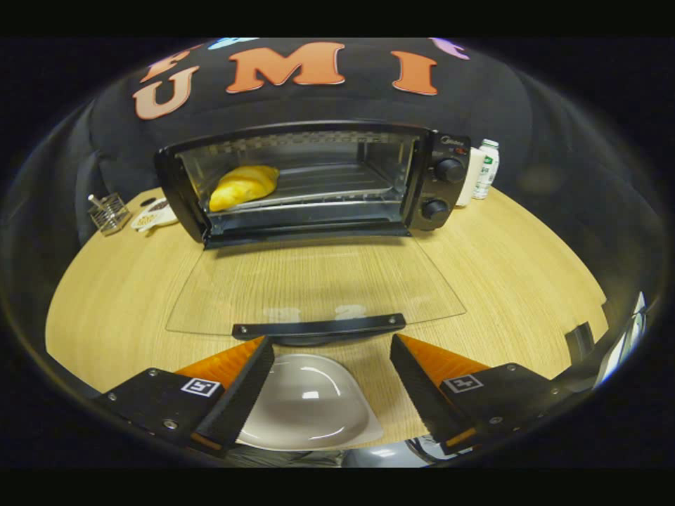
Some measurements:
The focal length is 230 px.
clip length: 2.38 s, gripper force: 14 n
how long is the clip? 2.38 s
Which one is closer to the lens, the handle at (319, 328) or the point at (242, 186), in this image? the handle
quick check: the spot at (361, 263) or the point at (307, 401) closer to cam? the point at (307, 401)
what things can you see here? there's an open toaster oven with something yellow in it, a pale dish, a white bottle, a small wire holder, some letters on a dark cloth and two gripper fingers, all around a wooden table.
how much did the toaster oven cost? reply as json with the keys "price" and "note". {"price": null, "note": "can't tell the price from a photo"}
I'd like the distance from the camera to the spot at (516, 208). 19.4 in
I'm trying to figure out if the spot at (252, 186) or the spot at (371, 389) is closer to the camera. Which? the spot at (371, 389)
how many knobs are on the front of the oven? there are two knobs on the oven.
